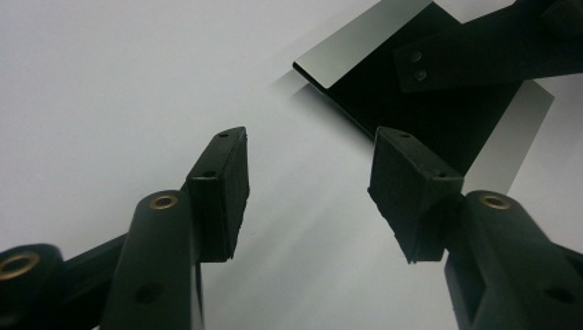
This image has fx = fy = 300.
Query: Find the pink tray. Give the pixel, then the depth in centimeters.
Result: Not visible.
Query: Tell me the distance from the viewpoint to the strip @ (x=473, y=58). Use centimeters. Leave out the unit.
Result: 18.7
